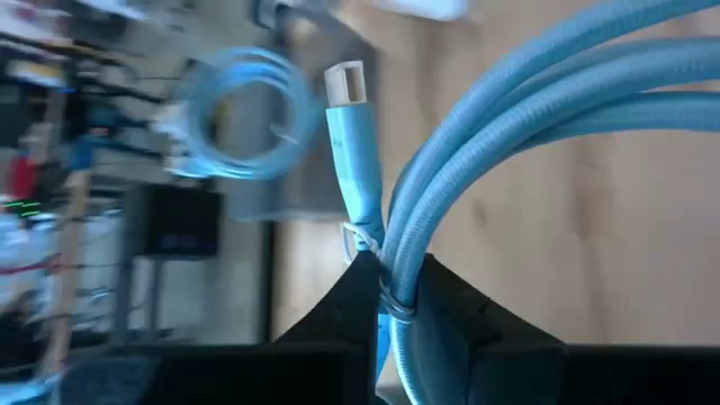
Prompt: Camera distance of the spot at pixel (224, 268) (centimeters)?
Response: About 260.9 cm from the camera.

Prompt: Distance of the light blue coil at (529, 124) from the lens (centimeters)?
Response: The depth is 8.1 cm.

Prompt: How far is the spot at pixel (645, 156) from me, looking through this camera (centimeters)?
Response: Somewhere near 19.7 cm.

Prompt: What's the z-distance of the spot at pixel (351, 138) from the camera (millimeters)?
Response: Estimated at 112 mm.

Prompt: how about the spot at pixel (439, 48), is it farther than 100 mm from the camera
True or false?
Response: True.

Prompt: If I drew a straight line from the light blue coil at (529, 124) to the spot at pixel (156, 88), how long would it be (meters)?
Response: 3.862 m or so.

